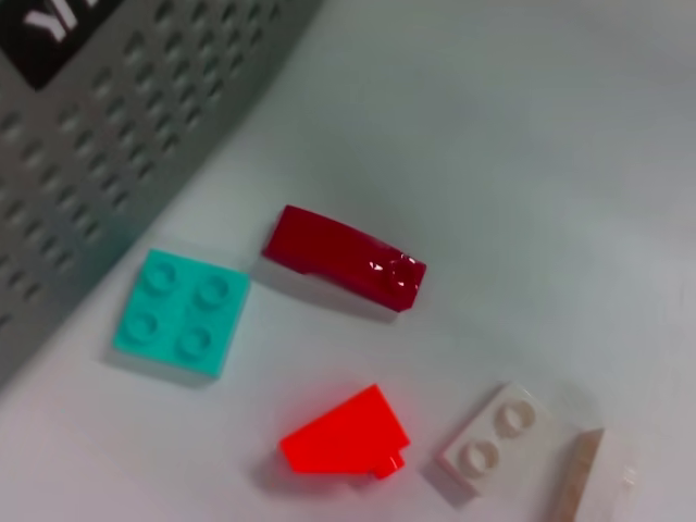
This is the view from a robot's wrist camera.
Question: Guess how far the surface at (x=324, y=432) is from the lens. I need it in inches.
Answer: Looks like 7.1in.

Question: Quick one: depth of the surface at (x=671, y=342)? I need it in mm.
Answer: The surface at (x=671, y=342) sits about 207mm away.

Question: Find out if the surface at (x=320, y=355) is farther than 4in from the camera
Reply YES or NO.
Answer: YES.

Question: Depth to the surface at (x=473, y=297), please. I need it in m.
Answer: Looks like 0.207m.

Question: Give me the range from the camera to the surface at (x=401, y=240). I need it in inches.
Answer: Close to 8.3in.

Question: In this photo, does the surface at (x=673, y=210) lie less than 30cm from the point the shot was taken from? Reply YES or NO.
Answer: YES.

